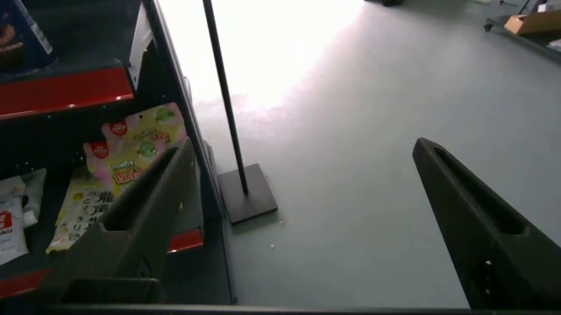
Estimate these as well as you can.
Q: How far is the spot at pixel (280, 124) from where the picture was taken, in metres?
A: 1.750
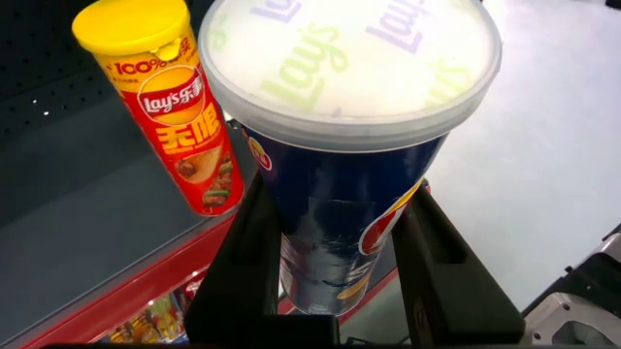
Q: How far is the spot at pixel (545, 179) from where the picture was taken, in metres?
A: 1.558
